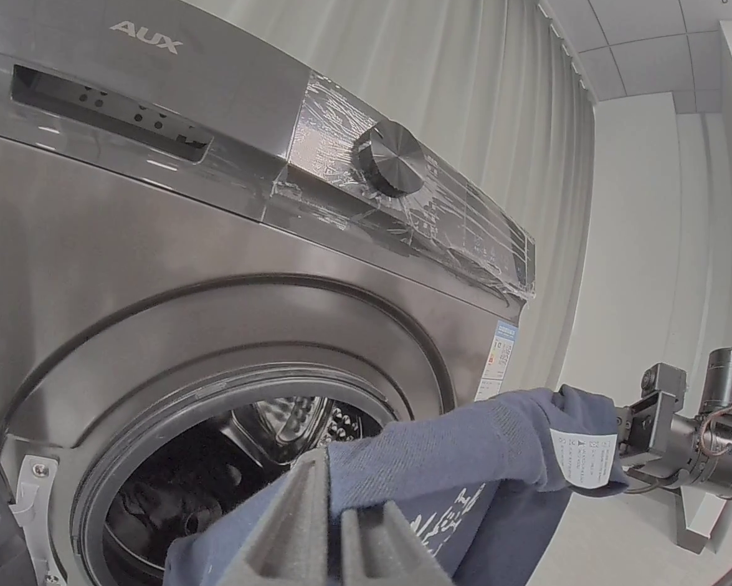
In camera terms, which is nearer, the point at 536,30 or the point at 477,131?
the point at 477,131

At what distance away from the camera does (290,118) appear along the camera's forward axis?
7.22 inches

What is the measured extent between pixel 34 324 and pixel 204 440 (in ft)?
1.395

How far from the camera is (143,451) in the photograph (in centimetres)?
16.2

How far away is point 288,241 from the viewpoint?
20.0 centimetres

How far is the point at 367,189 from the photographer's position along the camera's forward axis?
0.223 metres

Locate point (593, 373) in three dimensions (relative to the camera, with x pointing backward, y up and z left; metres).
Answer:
(-2.048, -0.575, -1.636)

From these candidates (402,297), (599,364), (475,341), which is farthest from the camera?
(599,364)

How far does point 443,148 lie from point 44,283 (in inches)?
45.19

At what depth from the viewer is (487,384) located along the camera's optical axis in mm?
391

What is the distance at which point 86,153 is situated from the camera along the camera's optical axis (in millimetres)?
120

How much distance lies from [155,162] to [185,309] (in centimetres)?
8.7

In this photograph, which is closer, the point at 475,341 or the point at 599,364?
the point at 475,341

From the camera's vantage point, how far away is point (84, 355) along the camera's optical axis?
5.48 inches

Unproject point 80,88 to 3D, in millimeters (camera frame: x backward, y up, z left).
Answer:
(-108, 107, 144)

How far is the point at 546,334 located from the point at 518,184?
3.276ft

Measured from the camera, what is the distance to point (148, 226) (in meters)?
0.148
